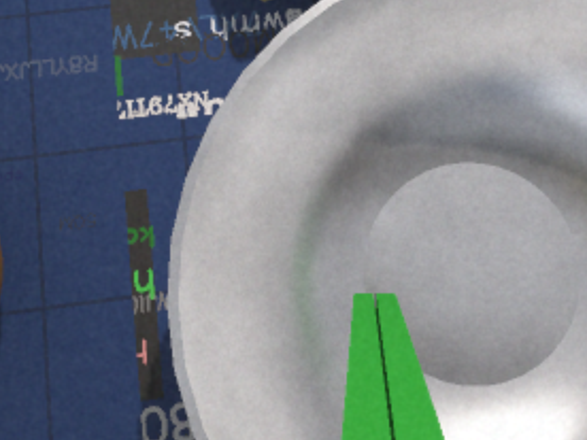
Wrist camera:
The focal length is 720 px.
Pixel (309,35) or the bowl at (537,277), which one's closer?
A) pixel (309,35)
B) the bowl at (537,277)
A) pixel (309,35)
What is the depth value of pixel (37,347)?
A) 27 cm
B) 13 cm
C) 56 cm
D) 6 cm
A) 27 cm
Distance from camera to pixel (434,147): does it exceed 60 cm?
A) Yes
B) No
B) No
